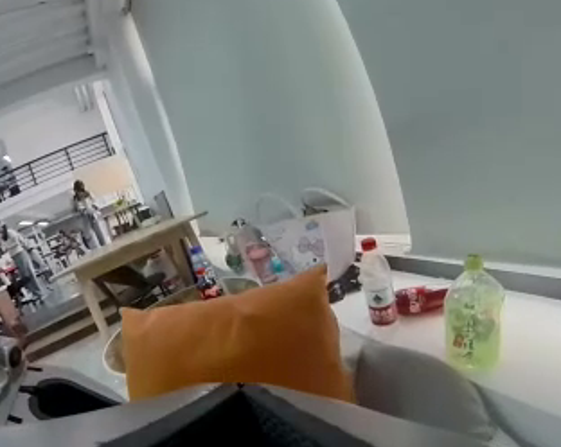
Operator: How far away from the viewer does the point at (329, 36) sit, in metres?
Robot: 0.673 metres
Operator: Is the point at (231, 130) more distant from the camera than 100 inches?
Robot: no
